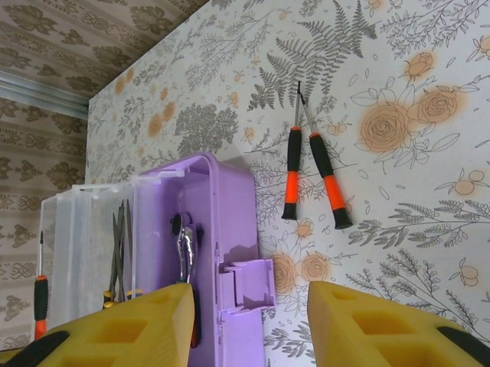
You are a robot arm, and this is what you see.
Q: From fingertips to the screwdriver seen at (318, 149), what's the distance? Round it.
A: 21 cm
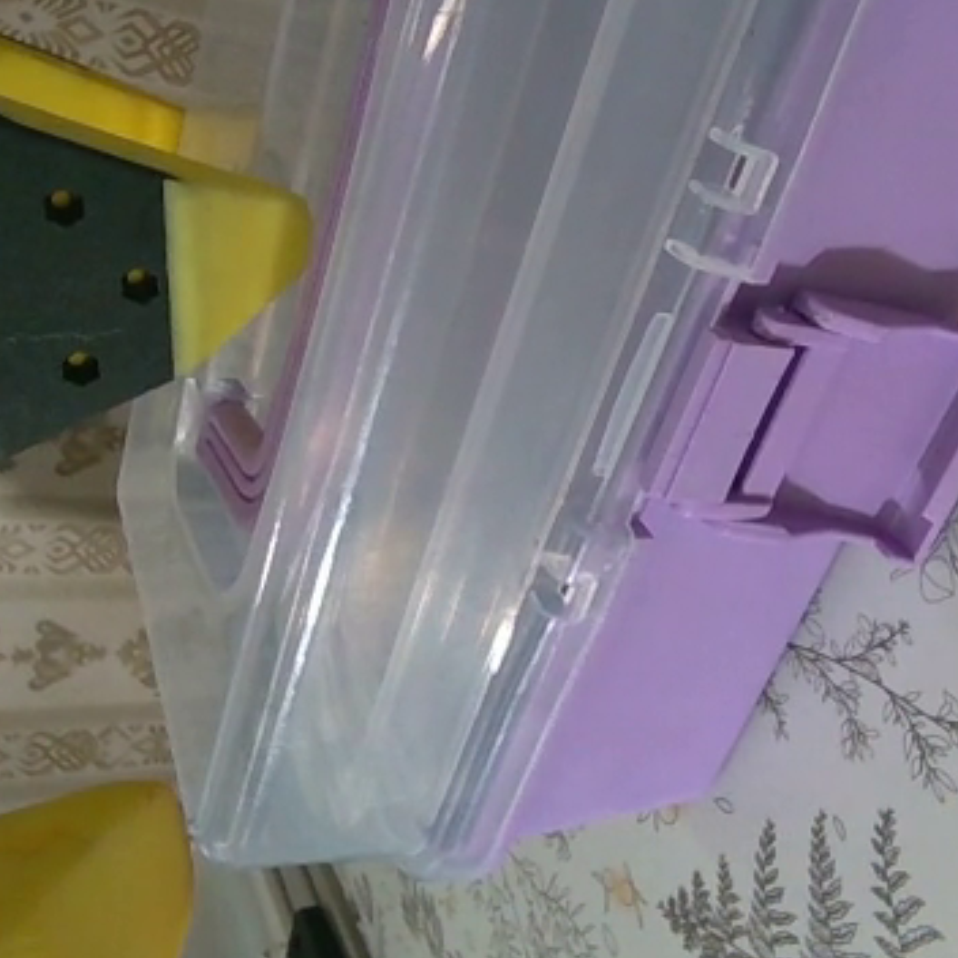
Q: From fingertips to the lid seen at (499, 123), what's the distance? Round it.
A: 10 cm
